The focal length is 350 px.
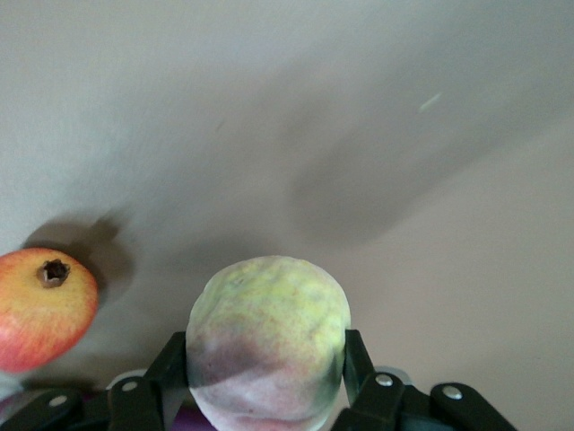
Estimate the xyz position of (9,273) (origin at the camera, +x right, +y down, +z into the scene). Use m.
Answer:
(-0.163, 0.033, 0.201)

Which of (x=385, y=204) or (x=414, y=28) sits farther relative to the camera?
(x=385, y=204)

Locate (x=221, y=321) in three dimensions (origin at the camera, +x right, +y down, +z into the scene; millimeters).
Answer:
(-27, 41, 137)

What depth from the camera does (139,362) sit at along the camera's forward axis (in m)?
0.30

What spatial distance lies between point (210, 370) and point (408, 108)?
177 mm

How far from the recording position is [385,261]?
0.26 meters

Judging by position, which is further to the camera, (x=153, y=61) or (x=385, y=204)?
(x=385, y=204)

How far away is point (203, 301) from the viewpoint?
152mm

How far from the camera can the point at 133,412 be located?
9.3 cm

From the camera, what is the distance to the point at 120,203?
0.763 ft

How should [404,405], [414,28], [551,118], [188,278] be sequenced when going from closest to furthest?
[404,405] < [414,28] < [551,118] < [188,278]

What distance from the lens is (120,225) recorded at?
24.0 cm

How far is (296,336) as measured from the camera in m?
0.13

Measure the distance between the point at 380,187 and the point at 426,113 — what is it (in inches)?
2.08

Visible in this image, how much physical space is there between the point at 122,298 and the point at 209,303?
0.16 metres

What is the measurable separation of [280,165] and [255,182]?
20 millimetres

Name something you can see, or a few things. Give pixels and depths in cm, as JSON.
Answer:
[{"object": "peach", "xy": [267, 346], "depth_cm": 13.0}]

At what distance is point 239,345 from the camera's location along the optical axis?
13.1cm
